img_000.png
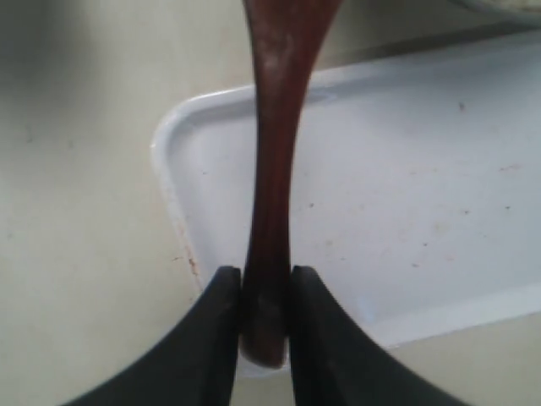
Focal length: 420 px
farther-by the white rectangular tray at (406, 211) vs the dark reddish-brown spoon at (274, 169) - 139 mm.
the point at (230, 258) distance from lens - 231 mm.
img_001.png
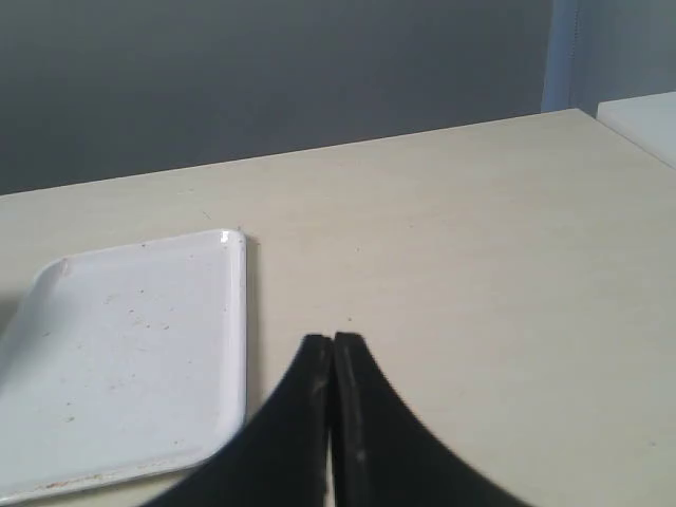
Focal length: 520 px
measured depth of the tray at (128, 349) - 397 mm.
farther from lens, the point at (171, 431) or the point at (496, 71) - The point at (496, 71).
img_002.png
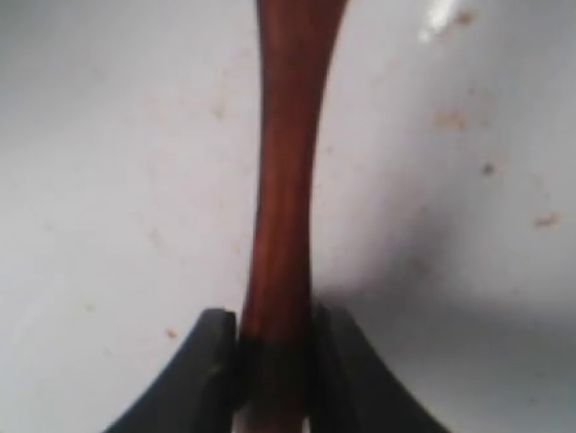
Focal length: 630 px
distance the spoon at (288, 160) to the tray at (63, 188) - 56 mm.
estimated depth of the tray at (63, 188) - 127 mm.
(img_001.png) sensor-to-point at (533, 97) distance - 954 mm.
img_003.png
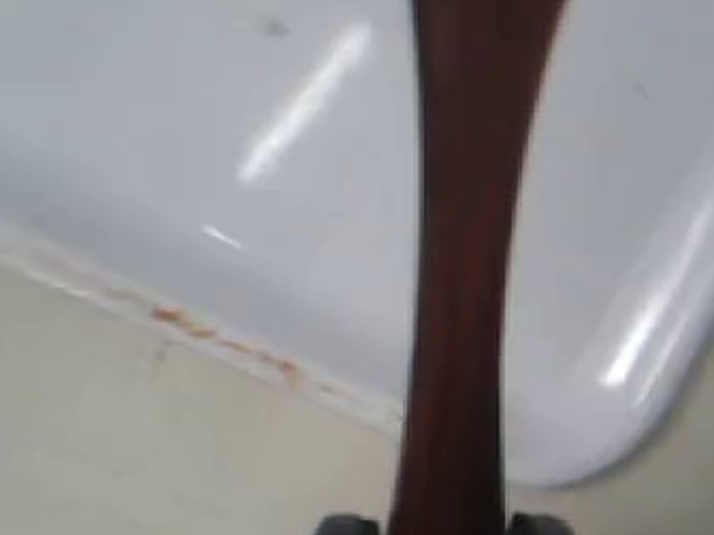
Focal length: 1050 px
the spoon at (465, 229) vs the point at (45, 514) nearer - The spoon at (465, 229).
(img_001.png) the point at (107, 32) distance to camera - 754 mm.
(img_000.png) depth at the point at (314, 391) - 75 mm.
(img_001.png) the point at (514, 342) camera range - 357 mm.
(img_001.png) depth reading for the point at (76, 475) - 310 mm.
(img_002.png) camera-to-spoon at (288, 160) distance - 93 mm.
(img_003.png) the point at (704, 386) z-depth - 243 mm.
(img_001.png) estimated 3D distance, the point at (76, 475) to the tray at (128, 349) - 103 mm.
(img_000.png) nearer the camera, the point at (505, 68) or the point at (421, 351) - The point at (505, 68).
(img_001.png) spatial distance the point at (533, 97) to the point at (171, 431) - 861 mm.
